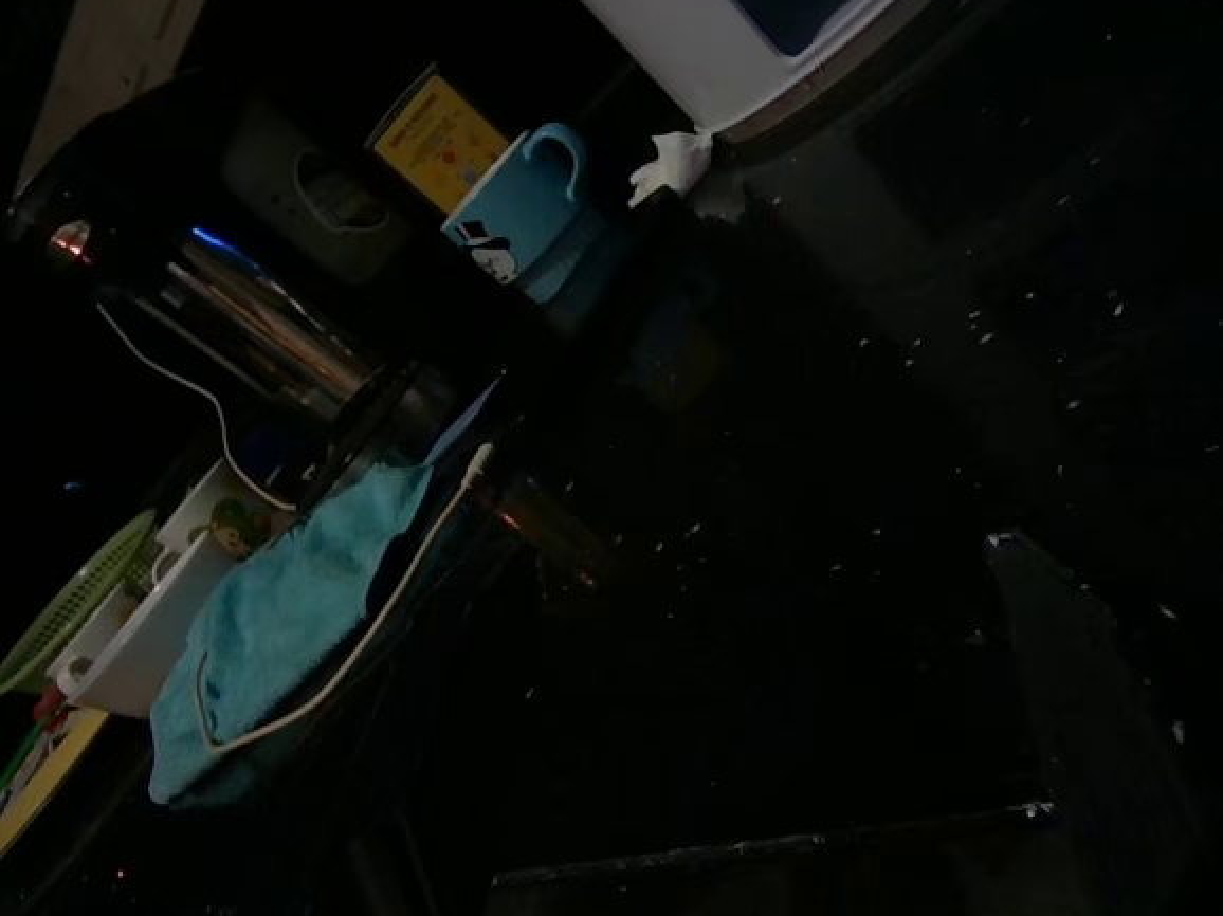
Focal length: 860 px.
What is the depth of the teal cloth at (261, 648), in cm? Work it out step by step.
Real span ≈ 18.7 cm
Edges: (175, 800), (356, 482)
Span in pixels = √((356 − 175)² + (800 − 482)²) = 366 px
Distance from the camera = focal length × real span / span in pixels = 860 × 18.7 / 366 = 43.9 cm
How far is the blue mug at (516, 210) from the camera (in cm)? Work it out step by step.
Real span ≈ 10.3 cm
Edges: (473, 257), (581, 141)
Span in pixels = √((581 − 473)² + (257 − 141)²) = 158 px
Distance from the camera = focal length × real span / span in pixels = 860 × 10.3 / 158 = 56.1 cm
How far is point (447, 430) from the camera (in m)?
0.509
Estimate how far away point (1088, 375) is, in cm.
15.5
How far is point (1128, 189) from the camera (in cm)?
18.2
